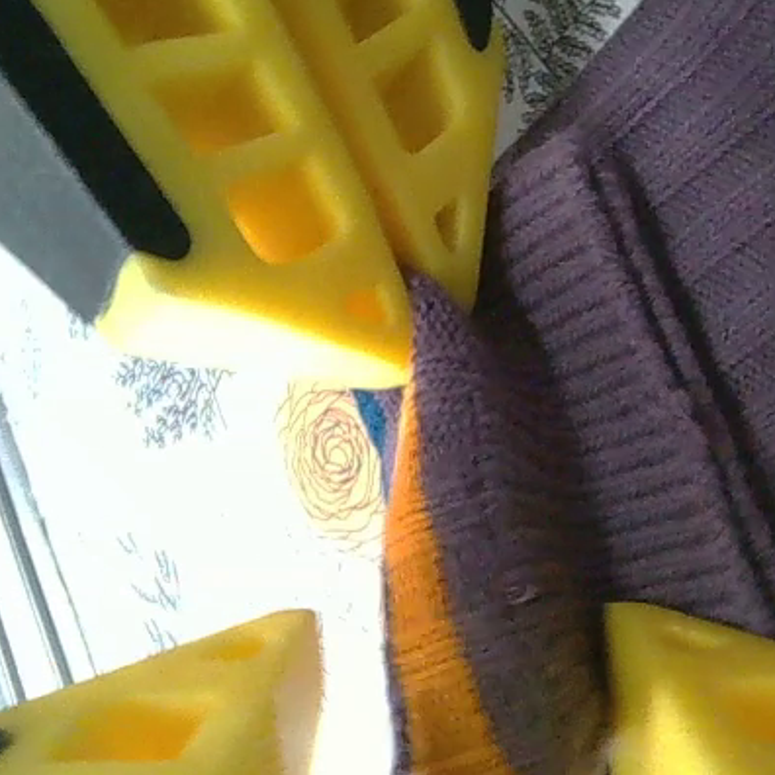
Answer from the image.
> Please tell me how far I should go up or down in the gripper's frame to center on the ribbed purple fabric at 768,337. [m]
0.032 m up.
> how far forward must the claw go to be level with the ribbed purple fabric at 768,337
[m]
0.020 m.
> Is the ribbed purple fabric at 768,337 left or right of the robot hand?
Right.
